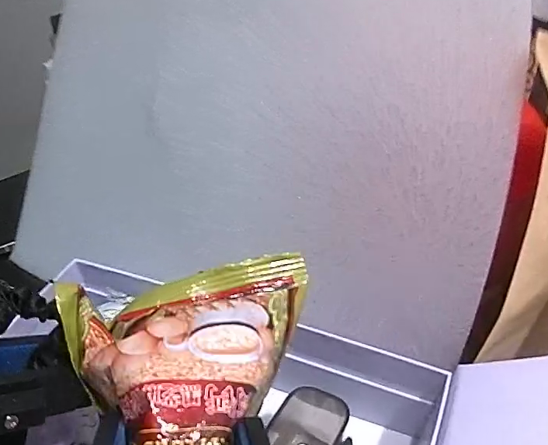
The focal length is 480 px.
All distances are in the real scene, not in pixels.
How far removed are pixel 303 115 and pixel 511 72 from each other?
0.095m

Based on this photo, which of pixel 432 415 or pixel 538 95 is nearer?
pixel 538 95

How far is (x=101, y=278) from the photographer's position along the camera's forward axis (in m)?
0.264

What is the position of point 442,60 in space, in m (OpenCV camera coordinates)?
(0.067, -0.064, 0.171)

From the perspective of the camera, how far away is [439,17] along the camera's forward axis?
6.55 inches

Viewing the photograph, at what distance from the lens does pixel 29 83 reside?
1.732 feet

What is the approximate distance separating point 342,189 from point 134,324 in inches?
4.69

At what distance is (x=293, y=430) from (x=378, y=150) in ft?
0.403

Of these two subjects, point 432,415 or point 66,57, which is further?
point 66,57

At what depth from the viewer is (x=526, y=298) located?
0.188 meters

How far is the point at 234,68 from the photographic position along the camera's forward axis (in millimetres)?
231

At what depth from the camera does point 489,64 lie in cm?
16.0

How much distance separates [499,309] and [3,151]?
0.655 metres

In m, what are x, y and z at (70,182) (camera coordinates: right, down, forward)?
(-0.143, -0.031, 0.317)

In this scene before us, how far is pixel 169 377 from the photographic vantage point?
10.2cm

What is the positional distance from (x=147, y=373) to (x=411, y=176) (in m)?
0.134

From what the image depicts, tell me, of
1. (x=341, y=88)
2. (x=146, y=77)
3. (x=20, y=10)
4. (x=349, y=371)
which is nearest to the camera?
(x=341, y=88)

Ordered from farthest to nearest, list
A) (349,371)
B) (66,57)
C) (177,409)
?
(66,57) > (349,371) > (177,409)

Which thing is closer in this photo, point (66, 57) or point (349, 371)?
point (349, 371)

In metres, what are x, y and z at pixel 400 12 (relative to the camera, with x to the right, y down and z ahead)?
(0.054, -0.085, 0.176)

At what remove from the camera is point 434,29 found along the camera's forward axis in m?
0.169

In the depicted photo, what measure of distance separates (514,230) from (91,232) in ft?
0.835

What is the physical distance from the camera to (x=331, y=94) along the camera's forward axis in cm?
20.2
